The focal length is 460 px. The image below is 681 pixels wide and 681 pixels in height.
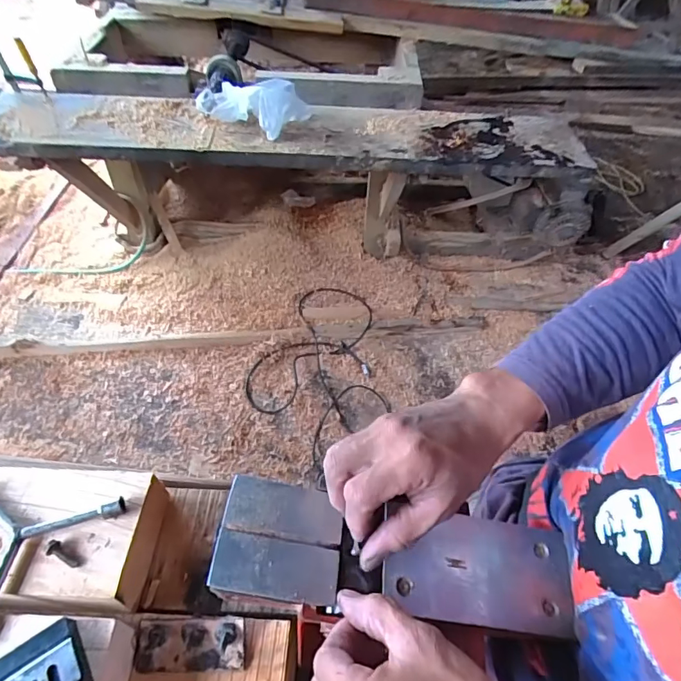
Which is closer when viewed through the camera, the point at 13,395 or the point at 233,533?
the point at 233,533

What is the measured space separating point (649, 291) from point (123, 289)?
1781mm

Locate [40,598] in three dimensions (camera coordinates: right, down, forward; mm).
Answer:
(-213, 183, 325)

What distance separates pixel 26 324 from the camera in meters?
1.673

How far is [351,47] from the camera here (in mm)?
1523

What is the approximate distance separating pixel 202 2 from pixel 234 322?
1014 mm

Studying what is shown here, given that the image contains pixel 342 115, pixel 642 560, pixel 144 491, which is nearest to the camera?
pixel 642 560

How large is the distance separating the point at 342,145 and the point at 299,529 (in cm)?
106.1

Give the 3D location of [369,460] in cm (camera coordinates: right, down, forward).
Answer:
(2.0, 8.1, 31.0)

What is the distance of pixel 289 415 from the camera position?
1482 millimetres

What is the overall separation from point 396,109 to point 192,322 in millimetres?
1001

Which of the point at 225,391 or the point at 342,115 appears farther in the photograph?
the point at 225,391

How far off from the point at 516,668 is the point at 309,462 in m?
1.076

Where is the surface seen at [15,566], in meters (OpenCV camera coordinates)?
(-0.238, 0.166, 0.335)

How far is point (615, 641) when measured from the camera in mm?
283

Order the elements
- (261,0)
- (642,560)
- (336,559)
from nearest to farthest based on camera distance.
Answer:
(642,560) → (336,559) → (261,0)

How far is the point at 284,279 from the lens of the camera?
176.6 cm

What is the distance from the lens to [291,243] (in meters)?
1.766

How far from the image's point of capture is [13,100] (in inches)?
48.80

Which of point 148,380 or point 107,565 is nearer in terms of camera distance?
point 107,565

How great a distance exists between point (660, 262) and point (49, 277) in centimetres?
203.1

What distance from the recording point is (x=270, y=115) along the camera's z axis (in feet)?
3.841

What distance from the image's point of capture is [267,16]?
1404 mm
